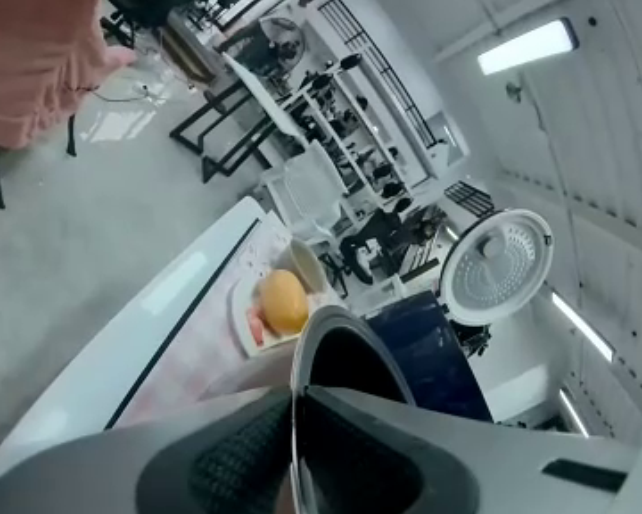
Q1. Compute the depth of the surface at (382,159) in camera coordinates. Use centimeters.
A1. Approx. 346.8 centimeters

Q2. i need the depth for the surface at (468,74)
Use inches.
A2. Approx. 111.0 inches

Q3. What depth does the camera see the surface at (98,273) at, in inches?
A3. Approx. 33.3 inches

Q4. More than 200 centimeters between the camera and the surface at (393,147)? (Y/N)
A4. Y

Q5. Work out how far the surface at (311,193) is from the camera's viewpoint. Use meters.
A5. Approx. 1.777 meters

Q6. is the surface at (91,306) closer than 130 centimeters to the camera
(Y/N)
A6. Y

